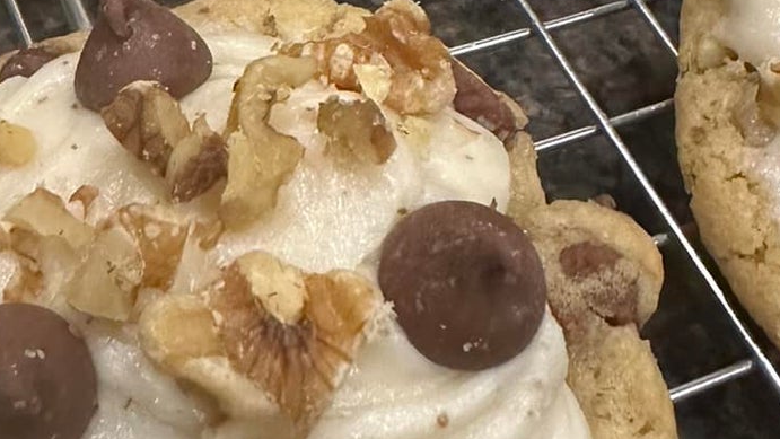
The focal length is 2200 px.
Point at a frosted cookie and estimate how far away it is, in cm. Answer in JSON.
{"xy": [250, 395], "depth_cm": 18.8}
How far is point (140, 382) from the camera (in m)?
0.193
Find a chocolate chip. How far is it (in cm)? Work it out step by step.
Pixel: (462, 284)
Opposite edges: (410, 214), (517, 357)
Size in the image = sqrt((517 - 410)^2 + (357 - 214)^2) = 179 px
Real size ≈ 1.6 cm
Depth = focal length * real size / size in the image = 2200 * 1.6 / 179 = 19.7 cm
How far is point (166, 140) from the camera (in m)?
0.204
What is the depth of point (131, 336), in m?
0.195
